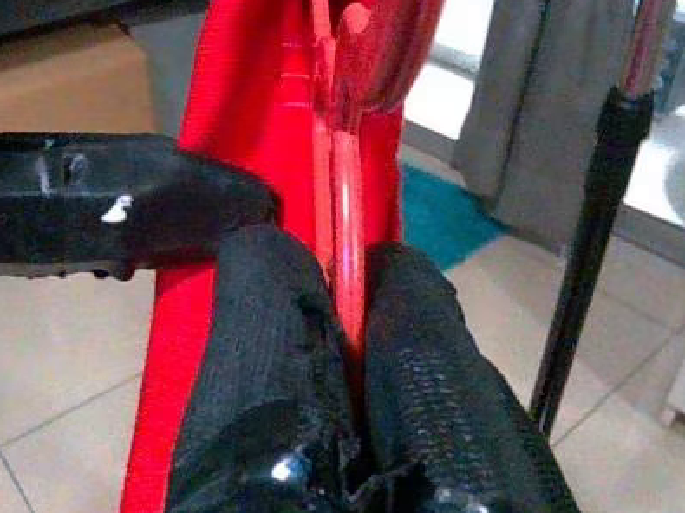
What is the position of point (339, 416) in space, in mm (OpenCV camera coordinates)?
(0, 14, 63)

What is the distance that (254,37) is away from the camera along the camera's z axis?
0.479ft

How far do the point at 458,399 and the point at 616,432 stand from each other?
113.3 cm

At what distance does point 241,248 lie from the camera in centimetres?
8.2

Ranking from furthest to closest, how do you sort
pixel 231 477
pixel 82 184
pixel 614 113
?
pixel 614 113
pixel 82 184
pixel 231 477

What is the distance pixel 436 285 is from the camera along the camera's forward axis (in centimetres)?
8.4

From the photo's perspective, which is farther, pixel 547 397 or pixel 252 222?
pixel 547 397

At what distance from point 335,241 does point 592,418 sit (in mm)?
1124

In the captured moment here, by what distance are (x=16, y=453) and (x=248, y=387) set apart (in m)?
1.09

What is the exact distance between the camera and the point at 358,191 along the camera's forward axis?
0.09 meters

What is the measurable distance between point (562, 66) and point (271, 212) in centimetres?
118.8

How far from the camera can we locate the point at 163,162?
14.3 centimetres

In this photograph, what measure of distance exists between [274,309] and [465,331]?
0.02 metres

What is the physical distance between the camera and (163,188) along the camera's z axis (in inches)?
5.57

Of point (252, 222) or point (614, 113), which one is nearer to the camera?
point (252, 222)

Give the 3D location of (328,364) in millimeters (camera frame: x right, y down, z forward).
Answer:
(-1, 10, 66)

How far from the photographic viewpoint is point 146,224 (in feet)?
0.47

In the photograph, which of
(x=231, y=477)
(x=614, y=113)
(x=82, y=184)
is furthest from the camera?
(x=614, y=113)

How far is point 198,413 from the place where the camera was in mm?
63

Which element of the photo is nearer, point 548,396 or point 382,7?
point 382,7

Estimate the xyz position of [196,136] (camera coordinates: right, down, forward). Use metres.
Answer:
(-0.031, -0.026, 0.148)

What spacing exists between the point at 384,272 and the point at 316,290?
13mm

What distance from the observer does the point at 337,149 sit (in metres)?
0.09
